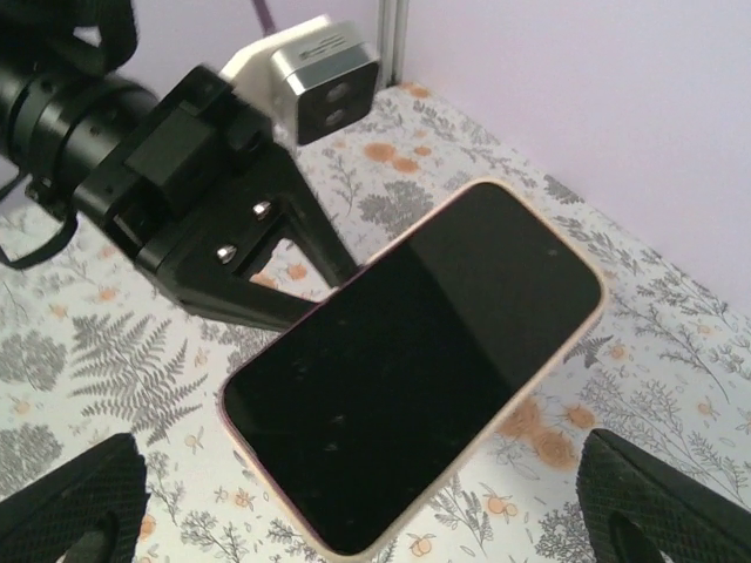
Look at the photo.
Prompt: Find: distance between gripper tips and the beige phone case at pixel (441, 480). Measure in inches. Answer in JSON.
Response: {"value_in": 3.1}

